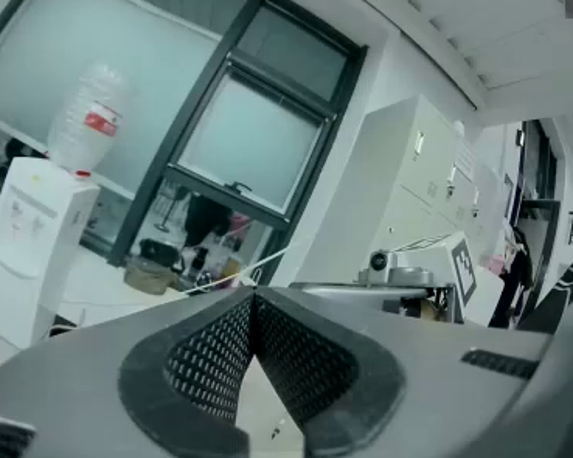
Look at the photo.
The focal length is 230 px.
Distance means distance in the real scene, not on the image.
(1) Compute the norm of the vector from the spot at pixel (250, 5) to the spot at pixel (260, 124). Tell me briefly.
Solution: Around 87.0cm.
(2) Find the depth of the spot at pixel (260, 124). Tell me briefly.
Solution: Close to 137.4cm.
(3) Give the depth of the spot at pixel (401, 2) relative to the camera. Tell me briefly.
Solution: That's 112.5cm.
(4) For this image, determine the depth of the spot at pixel (311, 114). Tell me briefly.
Solution: About 145.8cm from the camera.
(5) distance camera the spot at pixel (138, 134)
Tell me briefly.
Solution: Looks like 113.6cm.
(6) What is the distance between the camera and the spot at pixel (250, 5)? Tell me briefly.
Solution: Roughly 109.5cm.
(7) Distance of the spot at pixel (233, 62) from the lens? Tell me briefly.
Solution: It's about 116.6cm away.
